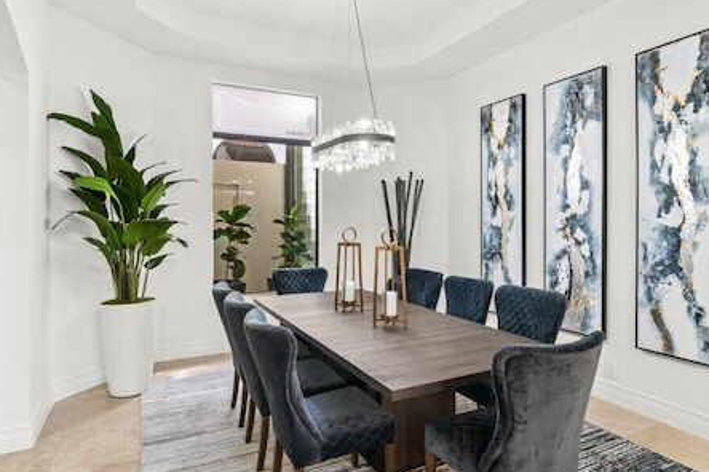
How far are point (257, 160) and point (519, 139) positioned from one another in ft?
9.32

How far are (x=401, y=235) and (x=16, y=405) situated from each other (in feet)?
11.6

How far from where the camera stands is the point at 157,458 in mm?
2724

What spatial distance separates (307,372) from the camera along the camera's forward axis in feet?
9.08

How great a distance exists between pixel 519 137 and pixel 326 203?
2276 millimetres

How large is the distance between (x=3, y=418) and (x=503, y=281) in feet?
12.6

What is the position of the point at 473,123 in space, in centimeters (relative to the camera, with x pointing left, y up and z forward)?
(-124, 117, 480)

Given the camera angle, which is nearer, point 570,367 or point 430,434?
point 570,367

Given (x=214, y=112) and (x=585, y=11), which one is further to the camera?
(x=214, y=112)

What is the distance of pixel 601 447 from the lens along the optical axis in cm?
271

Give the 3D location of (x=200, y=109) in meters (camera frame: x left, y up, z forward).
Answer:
(1.54, 1.28, 4.77)

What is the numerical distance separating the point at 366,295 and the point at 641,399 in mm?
2090

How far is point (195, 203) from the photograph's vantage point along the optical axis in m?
4.75

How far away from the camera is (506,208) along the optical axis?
14.1 ft

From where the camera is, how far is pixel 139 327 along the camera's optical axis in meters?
3.68

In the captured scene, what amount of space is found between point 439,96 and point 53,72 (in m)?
3.63

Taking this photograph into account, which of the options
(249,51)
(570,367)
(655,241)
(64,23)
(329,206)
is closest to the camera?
(570,367)

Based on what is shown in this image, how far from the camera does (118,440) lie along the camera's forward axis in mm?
2967

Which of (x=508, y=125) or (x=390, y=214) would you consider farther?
(x=390, y=214)

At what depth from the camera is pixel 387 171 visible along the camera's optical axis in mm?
5458

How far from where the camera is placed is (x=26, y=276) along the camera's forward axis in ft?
9.63

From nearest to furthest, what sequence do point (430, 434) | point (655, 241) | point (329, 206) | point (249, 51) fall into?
point (430, 434) < point (655, 241) < point (249, 51) < point (329, 206)

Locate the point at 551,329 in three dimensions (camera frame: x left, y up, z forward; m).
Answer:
(-1.14, -0.53, 2.65)
